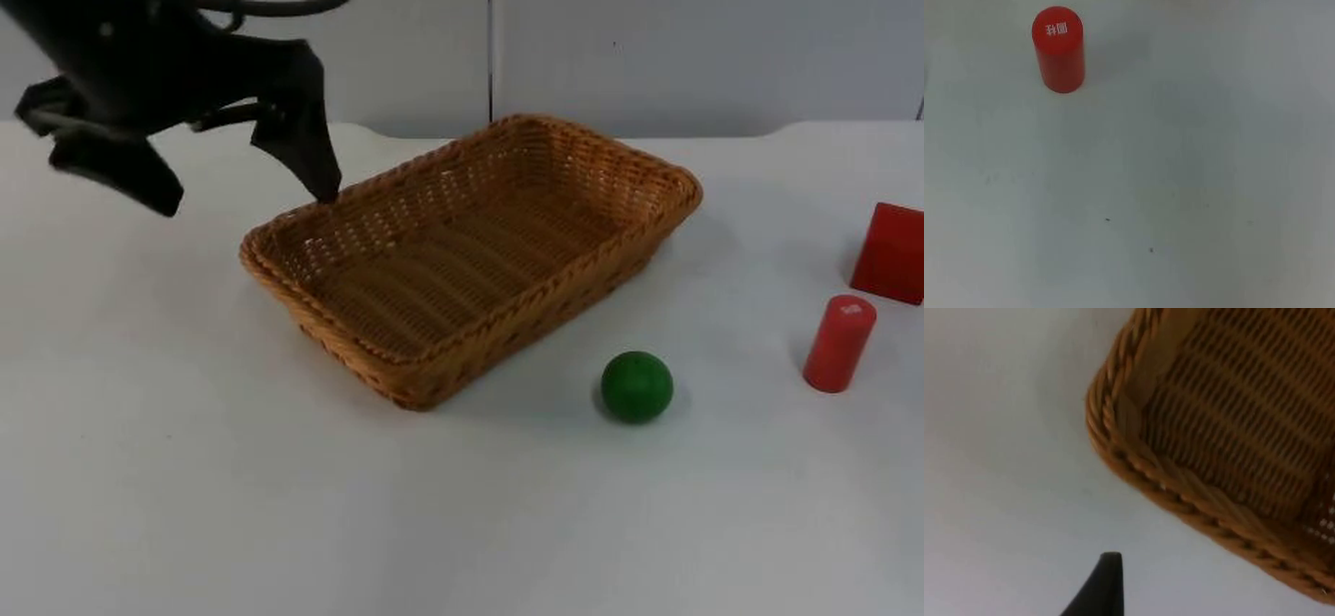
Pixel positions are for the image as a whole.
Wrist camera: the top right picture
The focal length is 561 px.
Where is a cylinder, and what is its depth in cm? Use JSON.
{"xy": [1060, 50], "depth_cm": 31.9}
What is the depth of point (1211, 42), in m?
0.38
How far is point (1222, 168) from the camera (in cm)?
36.3
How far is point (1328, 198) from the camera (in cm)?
35.7
